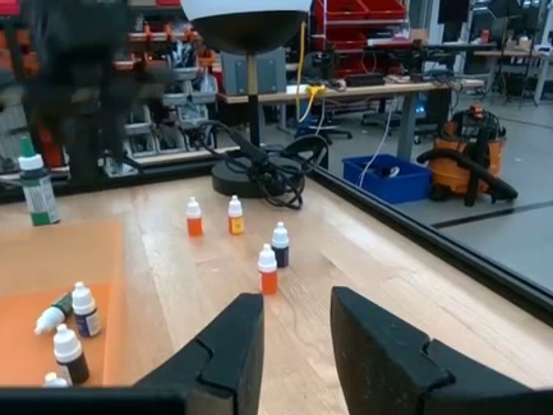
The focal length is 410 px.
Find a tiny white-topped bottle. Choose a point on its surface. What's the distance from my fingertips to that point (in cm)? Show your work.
Where the fingertips would meet: at (297, 302), depth ~ 10.9 cm
Tiny white-topped bottle: at (86, 314), depth ~ 34.0 cm
Ahead = object depth - fingertip depth = 34.0 - 10.9 = 23.1 cm
Right of the fingertips ~ -15.3 cm
Down from the fingertips ~ 5.0 cm
Straight-line distance = sqrt(ahead**2 + right**2 + down**2) = sqrt(23.1**2 + (-15.3)**2 + 5.0**2) = 28.2 cm
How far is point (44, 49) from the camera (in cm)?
33.6
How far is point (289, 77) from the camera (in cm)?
255.3
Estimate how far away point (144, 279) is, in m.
0.43
